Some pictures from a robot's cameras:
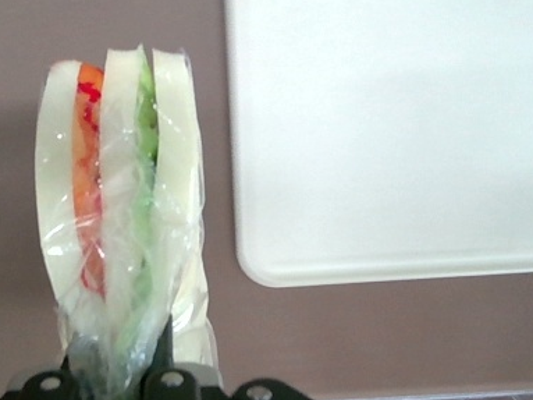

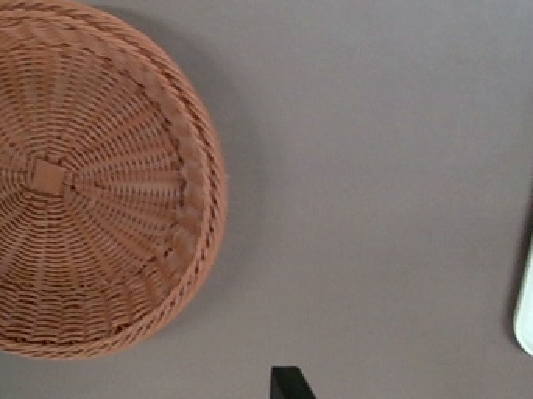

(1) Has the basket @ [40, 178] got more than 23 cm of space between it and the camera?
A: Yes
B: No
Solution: A
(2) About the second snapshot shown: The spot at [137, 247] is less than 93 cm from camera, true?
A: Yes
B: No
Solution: A
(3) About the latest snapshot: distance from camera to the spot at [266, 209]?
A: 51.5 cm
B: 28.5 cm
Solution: A
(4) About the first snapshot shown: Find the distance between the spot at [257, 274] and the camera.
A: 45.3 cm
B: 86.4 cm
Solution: A
